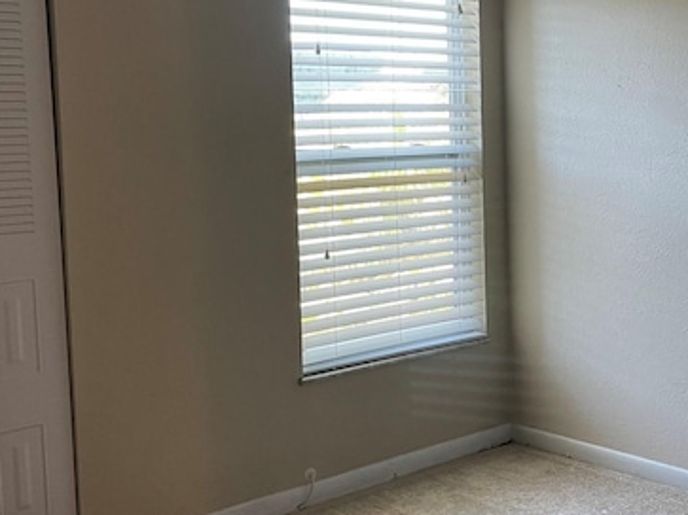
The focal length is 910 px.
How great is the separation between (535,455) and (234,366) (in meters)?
1.37

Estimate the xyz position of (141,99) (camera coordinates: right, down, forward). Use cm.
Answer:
(-64, -50, 293)

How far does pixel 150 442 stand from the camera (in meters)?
3.07

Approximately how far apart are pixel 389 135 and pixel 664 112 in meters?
1.04

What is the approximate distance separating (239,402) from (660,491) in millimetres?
1559

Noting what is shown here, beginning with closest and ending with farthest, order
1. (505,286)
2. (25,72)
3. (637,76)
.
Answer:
(25,72)
(637,76)
(505,286)

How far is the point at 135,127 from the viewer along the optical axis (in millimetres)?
2927

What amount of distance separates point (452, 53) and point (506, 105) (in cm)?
35

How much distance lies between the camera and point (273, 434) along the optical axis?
3.33m

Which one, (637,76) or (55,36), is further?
(637,76)

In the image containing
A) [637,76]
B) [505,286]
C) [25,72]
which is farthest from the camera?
[505,286]

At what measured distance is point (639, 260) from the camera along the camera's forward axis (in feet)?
11.0

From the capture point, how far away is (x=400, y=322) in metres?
3.64

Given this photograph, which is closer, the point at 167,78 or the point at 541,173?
the point at 167,78

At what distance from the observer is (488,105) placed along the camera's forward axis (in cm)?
380

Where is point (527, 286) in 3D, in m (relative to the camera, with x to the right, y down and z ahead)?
(0.79, 0.13, 3.85)

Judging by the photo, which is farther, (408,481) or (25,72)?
(408,481)

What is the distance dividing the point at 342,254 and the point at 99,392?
1.00m

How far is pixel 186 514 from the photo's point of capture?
10.3ft

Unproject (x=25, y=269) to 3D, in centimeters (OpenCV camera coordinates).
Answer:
(-94, 3, 281)

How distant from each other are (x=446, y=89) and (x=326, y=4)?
66 cm

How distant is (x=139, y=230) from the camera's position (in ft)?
9.75

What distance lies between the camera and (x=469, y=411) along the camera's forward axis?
385 cm
